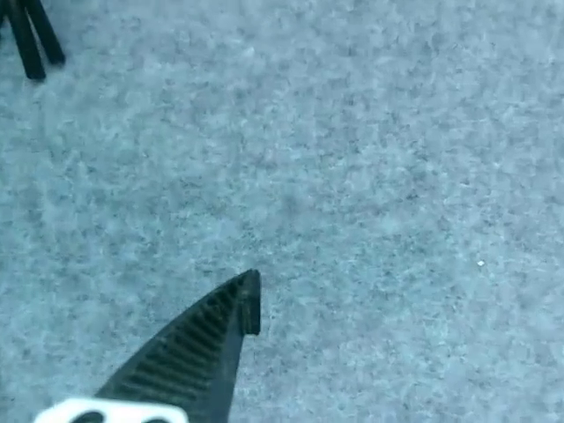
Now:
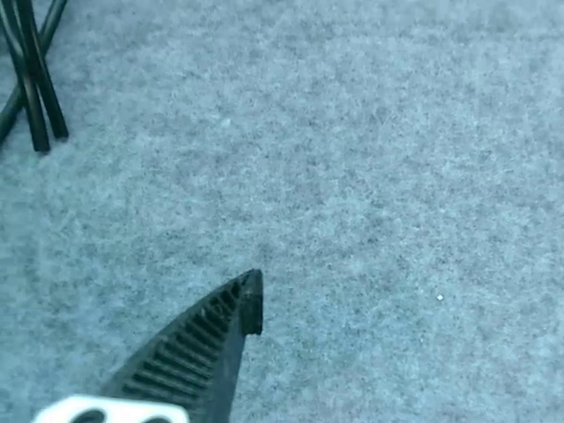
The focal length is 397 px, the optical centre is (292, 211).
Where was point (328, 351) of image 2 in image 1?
[352, 313]
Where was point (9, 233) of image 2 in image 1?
[8, 174]
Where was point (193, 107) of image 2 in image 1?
[210, 29]
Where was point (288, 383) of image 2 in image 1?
[309, 343]
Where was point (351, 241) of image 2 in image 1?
[388, 197]
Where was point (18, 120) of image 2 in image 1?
[5, 39]
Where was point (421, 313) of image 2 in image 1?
[458, 278]
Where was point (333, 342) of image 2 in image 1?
[359, 304]
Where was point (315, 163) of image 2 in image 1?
[353, 103]
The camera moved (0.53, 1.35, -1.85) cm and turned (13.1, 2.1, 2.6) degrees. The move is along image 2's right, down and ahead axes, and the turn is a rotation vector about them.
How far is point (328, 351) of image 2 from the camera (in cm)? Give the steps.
Same point in image 1: (352, 313)
Lens distortion: small
Without the rotation = (352, 313) rotated by (-13.1, -2.1, -2.6) degrees = (349, 414)
Disparity in y = 414 − 351 = 63 px
Pixels from centre = 414 − 211 = 203 px
Depth = (focal length × move down − pixels from centre × move ahead) / disparity = (397 × 1.35 − 203 × (-1.85)) / 63 = (535.95 − (-375.55)) / 63 = 911.5 / 63 = 14.5 cm
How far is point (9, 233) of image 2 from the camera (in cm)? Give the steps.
Same point in image 1: (8, 174)
Lens distortion: small
Without the rotation = (8, 174) rotated by (-13.1, -2.1, -2.6) degrees = (-17, 279)
Disparity in y = 279 − 233 = 46 px
Pixels from centre = 279 − 211 = 68 px
Depth = (focal length × move down − pixels from centre × move ahead) / disparity = (397 × 1.35 − 68 × (-1.85)) / 46 = (535.95 − (-125.8)) / 46 = 661.75 / 46 = 14.4 cm
